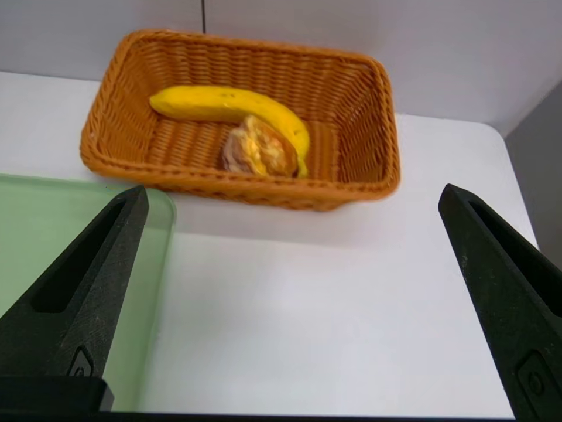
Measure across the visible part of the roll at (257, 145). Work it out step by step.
True size ≈ 6.8 cm
Edge pixels: (226, 141), (293, 151)
Size in pixels = sqrt((293 - 226)^2 + (151 - 141)^2) = 68 px
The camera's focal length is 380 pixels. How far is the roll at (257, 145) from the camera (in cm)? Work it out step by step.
Depth = focal length * true size / size in pixels = 380 * 6.8 / 68 = 38.0 cm
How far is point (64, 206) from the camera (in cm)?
40.6
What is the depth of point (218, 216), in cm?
41.8
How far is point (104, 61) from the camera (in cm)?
47.0
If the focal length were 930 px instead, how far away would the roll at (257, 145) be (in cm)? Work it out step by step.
Depth = focal length * true size / size in pixels = 930 * 6.8 / 68 = 93.0 cm
